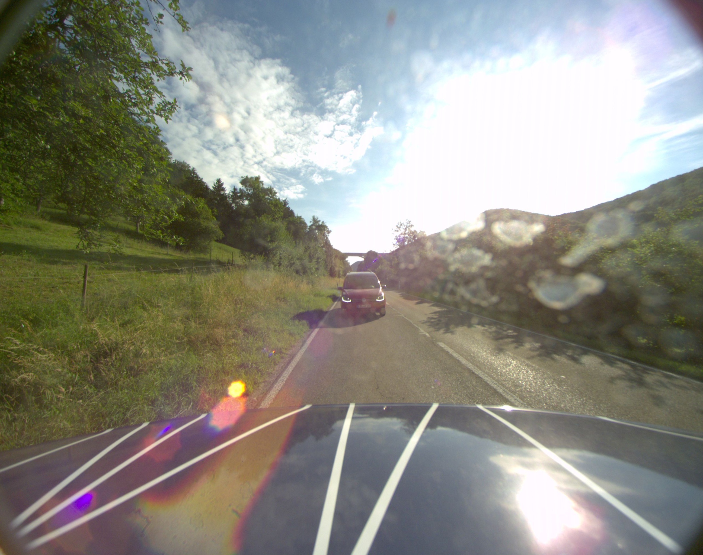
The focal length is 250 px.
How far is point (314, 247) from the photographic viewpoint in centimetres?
3596

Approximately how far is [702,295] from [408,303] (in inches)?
413

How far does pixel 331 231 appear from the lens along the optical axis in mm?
55686

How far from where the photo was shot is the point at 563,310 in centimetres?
934

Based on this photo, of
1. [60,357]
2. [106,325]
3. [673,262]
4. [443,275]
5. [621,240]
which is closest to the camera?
[60,357]

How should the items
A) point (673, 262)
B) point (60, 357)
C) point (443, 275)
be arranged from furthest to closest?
point (443, 275), point (673, 262), point (60, 357)

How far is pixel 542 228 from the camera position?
40.9 feet

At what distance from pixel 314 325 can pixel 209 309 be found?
3355 mm

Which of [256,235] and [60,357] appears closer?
[60,357]

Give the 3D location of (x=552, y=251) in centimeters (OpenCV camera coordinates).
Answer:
(863, -124, 1068)

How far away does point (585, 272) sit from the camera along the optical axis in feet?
32.9

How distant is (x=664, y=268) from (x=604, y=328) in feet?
8.98

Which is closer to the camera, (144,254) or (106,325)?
(106,325)

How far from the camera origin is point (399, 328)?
25.8ft

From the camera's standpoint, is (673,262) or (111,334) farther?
(673,262)

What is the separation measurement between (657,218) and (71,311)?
14333 mm

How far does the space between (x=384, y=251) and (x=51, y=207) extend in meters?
47.2

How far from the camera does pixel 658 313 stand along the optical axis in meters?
6.60

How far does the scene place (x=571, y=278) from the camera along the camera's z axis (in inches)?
362

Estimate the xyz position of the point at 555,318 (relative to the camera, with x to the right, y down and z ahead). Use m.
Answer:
(7.73, 1.44, 9.41)

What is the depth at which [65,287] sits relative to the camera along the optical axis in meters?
8.70

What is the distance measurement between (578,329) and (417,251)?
41.5 metres

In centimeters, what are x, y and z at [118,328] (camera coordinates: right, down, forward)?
(-483, 99, 509)
